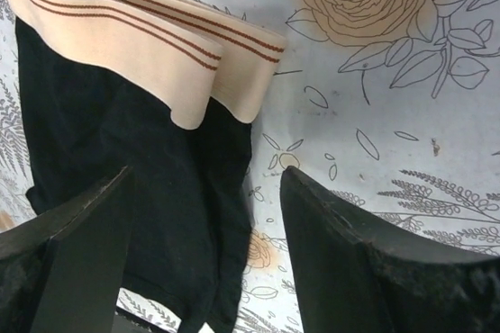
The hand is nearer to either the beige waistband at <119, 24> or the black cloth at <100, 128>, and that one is the beige waistband.
